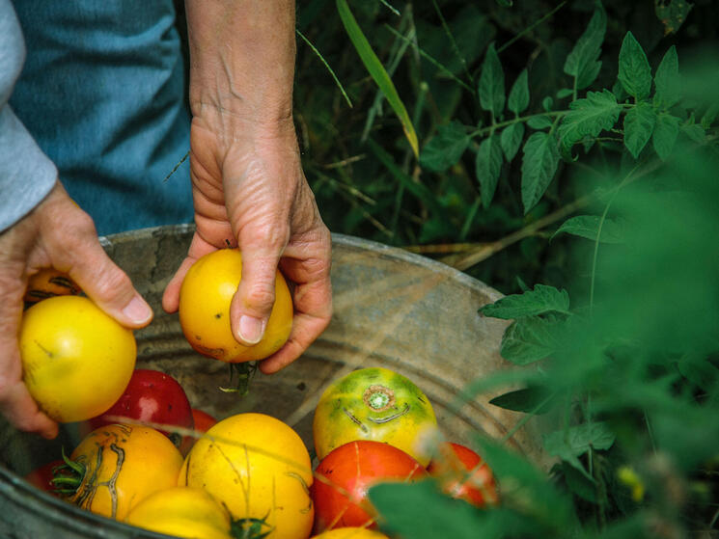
Depth of the green leaf at pixel (529, 304) from the viewer in millimeters? Digits only.
635
Tell me whether the yellow tomato at pixel (74, 357) is closer to the camera than the spot at pixel (86, 56).
Yes.
Under 2000 millimeters from the camera, the red tomato at pixel (356, 481)?
Yes.
How far away does the spot at pixel (473, 362) sit from the point where this was shot in millimeters? Digits only.
784
How much distance separates the camera from the spot at pixel (252, 248) in millimeters? Digits only.
698
